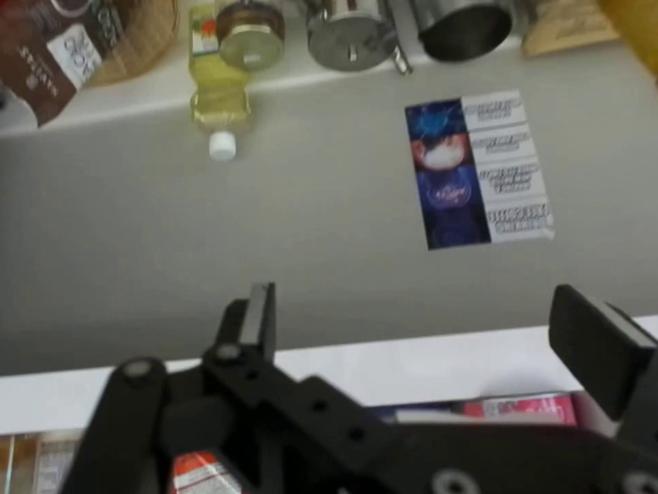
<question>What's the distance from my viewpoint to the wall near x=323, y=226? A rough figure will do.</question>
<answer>Depth: 56 cm.</answer>
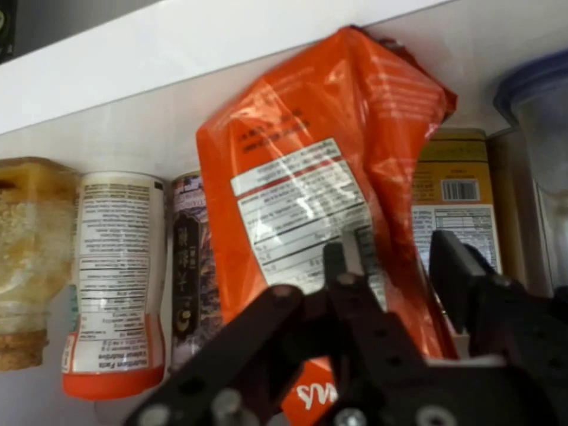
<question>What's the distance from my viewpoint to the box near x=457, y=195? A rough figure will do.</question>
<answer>Depth: 22 cm.</answer>
